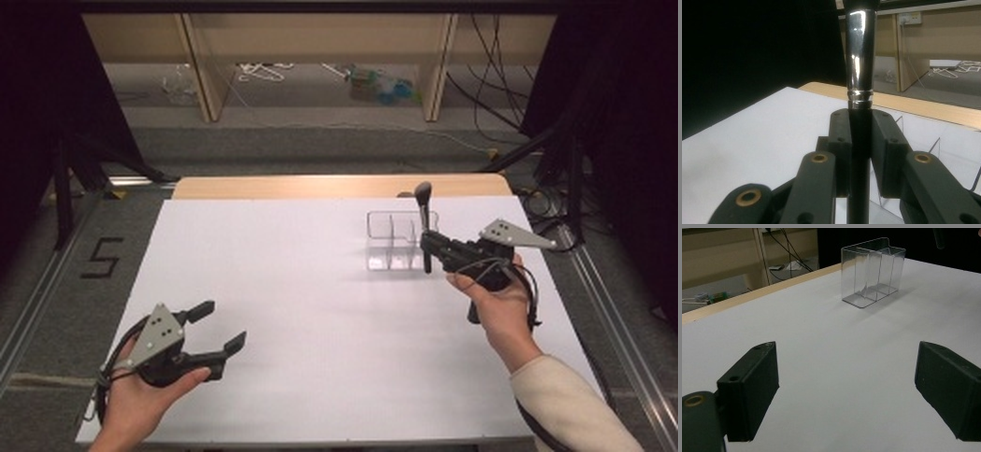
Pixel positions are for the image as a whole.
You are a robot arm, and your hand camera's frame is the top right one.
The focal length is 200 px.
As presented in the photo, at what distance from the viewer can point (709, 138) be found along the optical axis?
0.487 metres

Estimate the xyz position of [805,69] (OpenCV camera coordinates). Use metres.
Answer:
(-0.156, -0.261, 1.256)

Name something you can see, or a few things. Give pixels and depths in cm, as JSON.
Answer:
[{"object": "chrome ferrule", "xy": [860, 61], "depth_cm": 9.1}, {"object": "organizer", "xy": [980, 154], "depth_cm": 17.8}]

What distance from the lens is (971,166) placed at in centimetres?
19.0

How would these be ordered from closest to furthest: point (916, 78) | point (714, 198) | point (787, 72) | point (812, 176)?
point (812, 176) < point (714, 198) < point (787, 72) < point (916, 78)

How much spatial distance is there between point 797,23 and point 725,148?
3.079ft

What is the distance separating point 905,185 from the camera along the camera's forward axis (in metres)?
0.072

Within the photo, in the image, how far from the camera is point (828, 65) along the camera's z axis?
139.8 centimetres

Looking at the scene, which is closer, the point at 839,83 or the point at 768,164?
the point at 768,164

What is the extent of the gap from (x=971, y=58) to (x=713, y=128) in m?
1.600

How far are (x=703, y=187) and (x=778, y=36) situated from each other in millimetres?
901

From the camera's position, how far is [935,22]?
4.597 feet

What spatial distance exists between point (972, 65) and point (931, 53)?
852 millimetres

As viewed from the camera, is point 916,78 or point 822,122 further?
point 916,78

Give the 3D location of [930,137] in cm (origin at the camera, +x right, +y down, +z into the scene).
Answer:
(10.5, 2.7, 21.0)

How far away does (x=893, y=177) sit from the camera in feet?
0.247

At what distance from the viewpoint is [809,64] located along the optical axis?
1280 mm

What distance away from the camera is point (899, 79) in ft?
5.982
